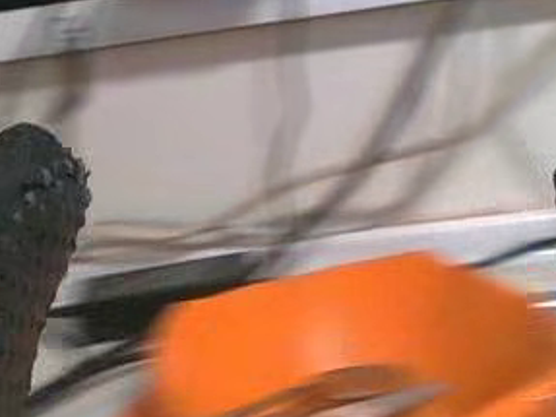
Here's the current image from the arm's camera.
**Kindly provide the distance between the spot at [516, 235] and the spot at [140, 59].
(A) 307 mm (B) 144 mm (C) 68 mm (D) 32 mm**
A

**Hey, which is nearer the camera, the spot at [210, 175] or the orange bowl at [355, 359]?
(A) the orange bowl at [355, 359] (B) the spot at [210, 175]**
A

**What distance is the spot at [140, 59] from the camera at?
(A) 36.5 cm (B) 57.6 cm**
B

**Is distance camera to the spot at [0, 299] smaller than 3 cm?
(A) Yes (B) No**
B

